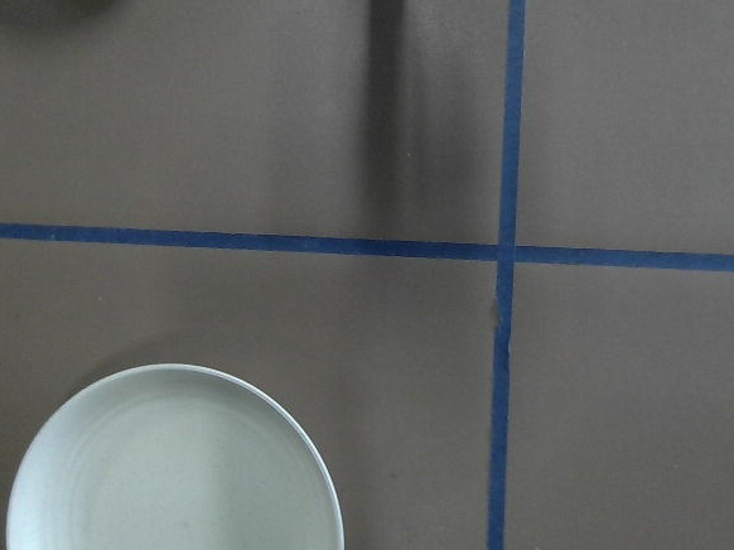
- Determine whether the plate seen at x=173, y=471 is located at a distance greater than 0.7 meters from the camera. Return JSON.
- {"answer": false}
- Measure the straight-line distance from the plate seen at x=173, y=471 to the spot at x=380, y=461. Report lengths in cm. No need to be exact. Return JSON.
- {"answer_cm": 13}
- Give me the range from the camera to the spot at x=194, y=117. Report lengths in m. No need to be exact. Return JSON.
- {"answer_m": 0.37}
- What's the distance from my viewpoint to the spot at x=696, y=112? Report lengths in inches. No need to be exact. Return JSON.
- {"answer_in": 14}
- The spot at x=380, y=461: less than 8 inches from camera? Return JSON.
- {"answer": false}
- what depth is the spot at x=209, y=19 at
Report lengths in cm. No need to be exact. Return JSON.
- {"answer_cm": 37}
